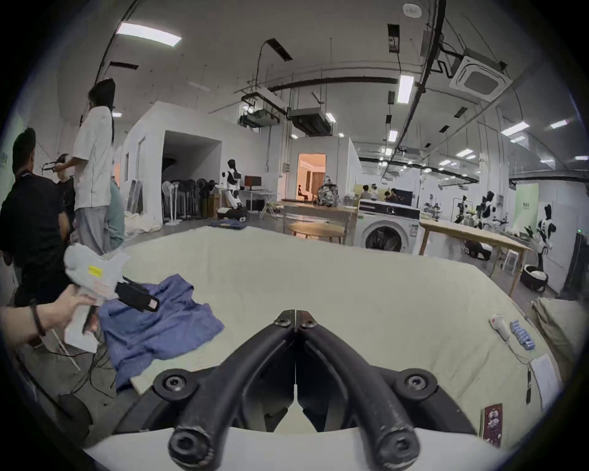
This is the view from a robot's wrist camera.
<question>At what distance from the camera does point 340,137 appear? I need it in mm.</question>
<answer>5813 mm</answer>
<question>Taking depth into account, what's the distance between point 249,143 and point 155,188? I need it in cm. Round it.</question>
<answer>373 cm</answer>
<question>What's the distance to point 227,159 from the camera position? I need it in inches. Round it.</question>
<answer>196 in</answer>
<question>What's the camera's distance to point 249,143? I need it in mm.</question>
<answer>5663 mm</answer>
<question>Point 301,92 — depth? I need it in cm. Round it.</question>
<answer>567 cm</answer>
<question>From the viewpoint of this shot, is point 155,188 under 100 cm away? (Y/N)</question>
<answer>N</answer>
